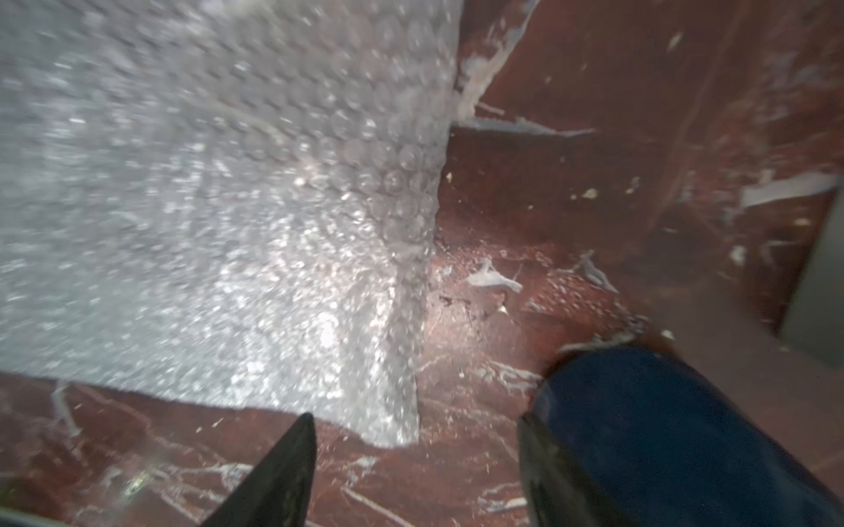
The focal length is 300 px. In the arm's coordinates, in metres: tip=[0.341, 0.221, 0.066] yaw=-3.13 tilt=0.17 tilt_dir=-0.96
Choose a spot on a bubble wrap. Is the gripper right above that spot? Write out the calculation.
Bubble wrap: at (224, 139)
Spot straight below the gripper: (428, 327)
Error right in the picture ~ -0.090 m
Error up in the picture ~ 0.083 m
Picture right, in the arm's axes = (cos(yaw), sin(yaw)) = (cos(-3.13), sin(-3.13)) = (-1.000, -0.012)
Picture up, in the arm's axes = (-sin(yaw), cos(yaw)) = (0.012, -1.000)
Move = error right * picture right + error up * picture up = -0.090 * (-1.000, -0.012) + 0.083 * (0.012, -1.000) = (0.091, -0.082) m
New position = tip + move = (0.341, 0.221) + (0.091, -0.082) = (0.432, 0.139) m
Length of the move = sqrt(0.091**2 + (-0.082)**2) = 0.122 m
Lined up (within 0.02 m)? 0.122 >= 0.02, so no
